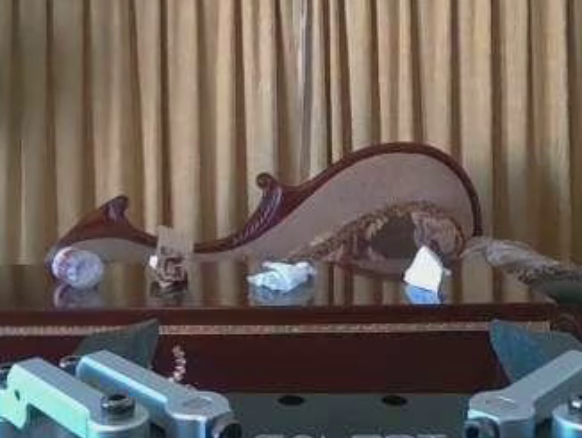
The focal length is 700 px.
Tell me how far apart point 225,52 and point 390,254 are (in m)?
1.316

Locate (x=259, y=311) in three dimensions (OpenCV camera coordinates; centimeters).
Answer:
(-4.7, 13.8, 106.2)

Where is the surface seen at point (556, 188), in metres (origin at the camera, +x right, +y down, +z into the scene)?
(1.210, -0.140, 3.178)

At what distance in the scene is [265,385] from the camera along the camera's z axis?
1.072 metres

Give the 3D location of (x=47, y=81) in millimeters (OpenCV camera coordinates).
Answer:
(-1119, -633, 3171)

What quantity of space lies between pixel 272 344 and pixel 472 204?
173.9 cm

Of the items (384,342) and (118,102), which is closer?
(384,342)

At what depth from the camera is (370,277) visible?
1.253 m

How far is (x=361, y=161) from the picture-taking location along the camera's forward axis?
2644mm

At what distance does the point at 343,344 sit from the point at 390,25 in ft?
7.837

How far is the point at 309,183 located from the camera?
2.689m

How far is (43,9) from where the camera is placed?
314.1 cm

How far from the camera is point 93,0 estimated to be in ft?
10.293

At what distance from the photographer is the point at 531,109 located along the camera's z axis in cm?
319.7

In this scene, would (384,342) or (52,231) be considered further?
(52,231)

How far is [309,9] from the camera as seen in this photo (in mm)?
3124

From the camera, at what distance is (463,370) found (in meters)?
1.060

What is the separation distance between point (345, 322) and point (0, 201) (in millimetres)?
2602

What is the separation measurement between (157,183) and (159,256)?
80.13 inches

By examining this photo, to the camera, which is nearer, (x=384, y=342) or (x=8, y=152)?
(x=384, y=342)

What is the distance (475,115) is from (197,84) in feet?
4.198
